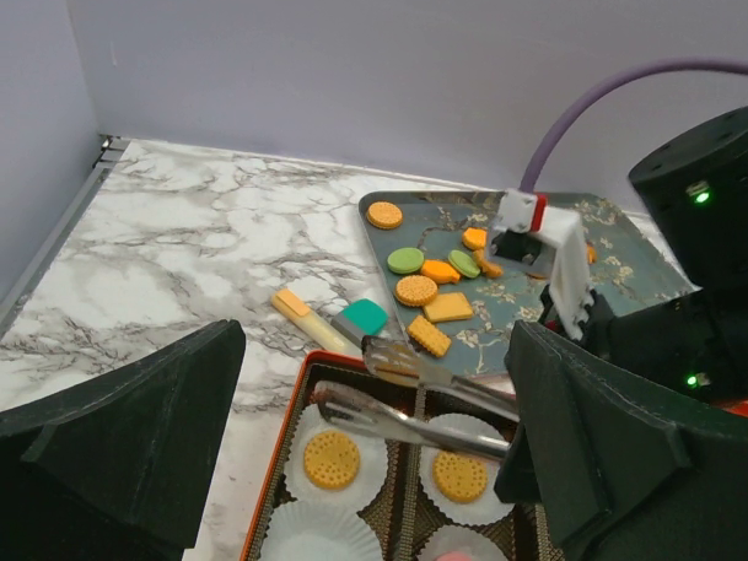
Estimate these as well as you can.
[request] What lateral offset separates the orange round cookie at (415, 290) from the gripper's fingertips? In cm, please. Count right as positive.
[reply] 2.8
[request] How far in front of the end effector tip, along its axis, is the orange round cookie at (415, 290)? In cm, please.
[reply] 25.7
